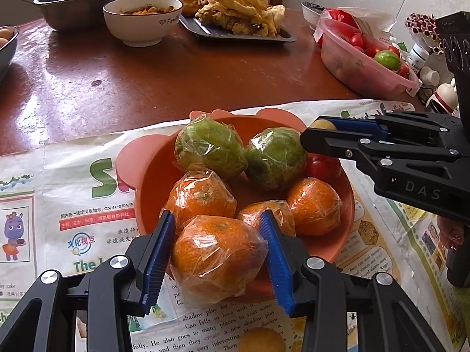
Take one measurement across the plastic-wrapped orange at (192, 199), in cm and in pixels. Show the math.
True size ≈ 3.8 cm
Opposite edges: (164, 208), (228, 188)
Size in pixels = √((228 − 164)² + (208 − 188)²) = 67 px
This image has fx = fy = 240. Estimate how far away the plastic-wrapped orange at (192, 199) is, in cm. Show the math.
Depth = focal length × true size / size in pixels = 240 × 3.8 / 67 = 13.6 cm
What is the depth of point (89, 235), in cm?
13.5
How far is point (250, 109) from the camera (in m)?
0.25
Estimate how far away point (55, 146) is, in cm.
16.6
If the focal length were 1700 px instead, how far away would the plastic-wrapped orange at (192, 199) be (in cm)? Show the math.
Depth = focal length × true size / size in pixels = 1700 × 3.8 / 67 = 96.4 cm
